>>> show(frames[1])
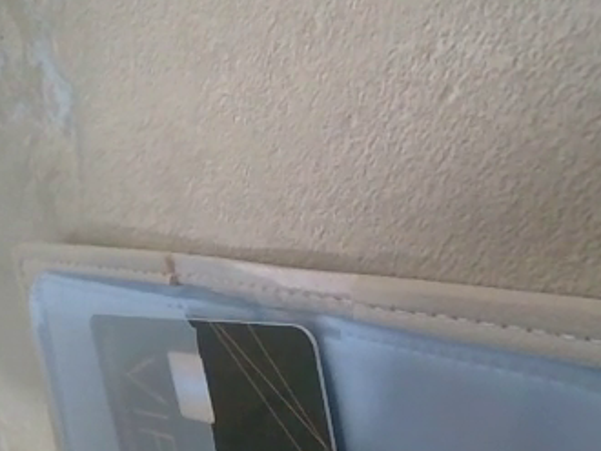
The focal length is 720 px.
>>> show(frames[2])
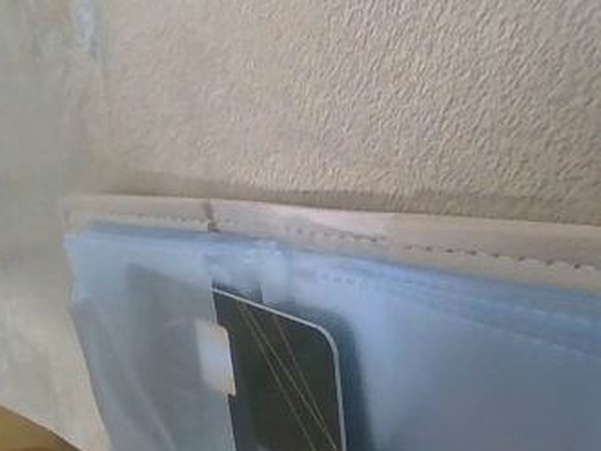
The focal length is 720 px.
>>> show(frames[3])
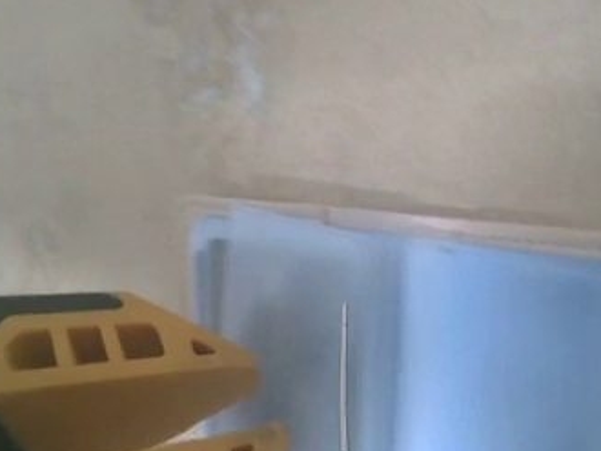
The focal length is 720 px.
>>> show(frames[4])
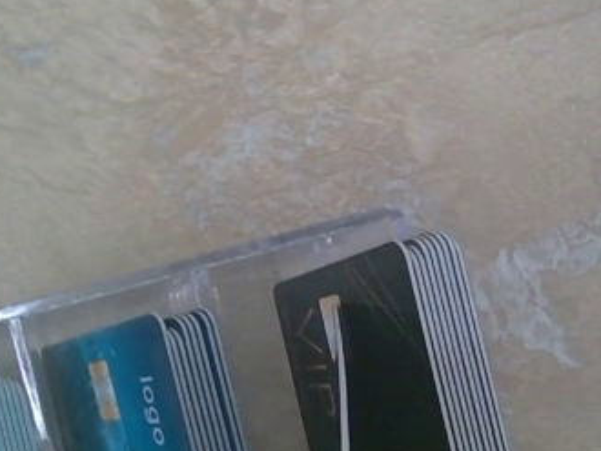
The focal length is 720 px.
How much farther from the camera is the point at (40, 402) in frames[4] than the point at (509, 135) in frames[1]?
0.054 m
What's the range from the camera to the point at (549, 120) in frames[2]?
0.065 m
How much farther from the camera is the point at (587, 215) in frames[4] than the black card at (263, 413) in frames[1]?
0.071 m
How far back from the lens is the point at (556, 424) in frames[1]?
0.068 m
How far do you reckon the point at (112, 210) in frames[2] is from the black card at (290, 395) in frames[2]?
0.070 m
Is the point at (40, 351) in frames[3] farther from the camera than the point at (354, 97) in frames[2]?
Yes
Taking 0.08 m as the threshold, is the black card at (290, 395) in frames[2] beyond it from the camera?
Yes
